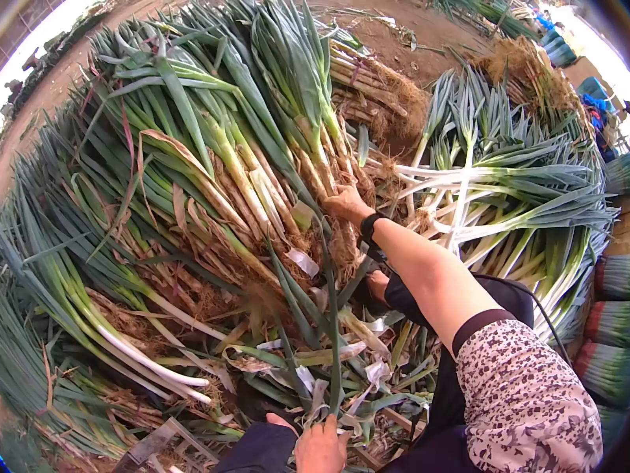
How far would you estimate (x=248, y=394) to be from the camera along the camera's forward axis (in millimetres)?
576

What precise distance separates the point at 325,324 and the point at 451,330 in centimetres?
39.9

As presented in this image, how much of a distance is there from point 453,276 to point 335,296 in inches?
14.04

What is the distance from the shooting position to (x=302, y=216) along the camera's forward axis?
0.581m

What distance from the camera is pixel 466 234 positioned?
0.613 m

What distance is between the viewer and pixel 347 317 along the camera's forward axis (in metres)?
0.621

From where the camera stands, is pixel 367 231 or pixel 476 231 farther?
pixel 476 231

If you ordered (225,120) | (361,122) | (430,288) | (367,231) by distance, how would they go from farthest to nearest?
1. (361,122)
2. (225,120)
3. (367,231)
4. (430,288)

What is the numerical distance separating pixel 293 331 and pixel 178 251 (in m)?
0.373

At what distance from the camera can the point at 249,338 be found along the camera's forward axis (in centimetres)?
62.7

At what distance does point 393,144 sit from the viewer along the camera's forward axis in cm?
81.0

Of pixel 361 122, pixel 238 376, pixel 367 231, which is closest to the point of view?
pixel 367 231

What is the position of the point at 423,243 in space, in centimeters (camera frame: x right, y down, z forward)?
(15.5, 0.9, 32.3)

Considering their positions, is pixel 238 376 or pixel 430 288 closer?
pixel 430 288

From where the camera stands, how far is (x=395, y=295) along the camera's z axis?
564mm

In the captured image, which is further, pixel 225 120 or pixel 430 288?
pixel 225 120

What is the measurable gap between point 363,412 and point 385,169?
2.326 ft

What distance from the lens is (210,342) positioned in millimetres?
627

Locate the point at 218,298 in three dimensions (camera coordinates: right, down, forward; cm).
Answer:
(-25.8, 16.7, 59.9)

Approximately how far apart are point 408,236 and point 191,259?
51.8 cm

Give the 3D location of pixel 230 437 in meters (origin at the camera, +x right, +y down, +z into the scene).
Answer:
(-0.237, 0.589, 0.495)

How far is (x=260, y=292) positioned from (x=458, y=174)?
639mm

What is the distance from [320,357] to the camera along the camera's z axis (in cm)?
58.7
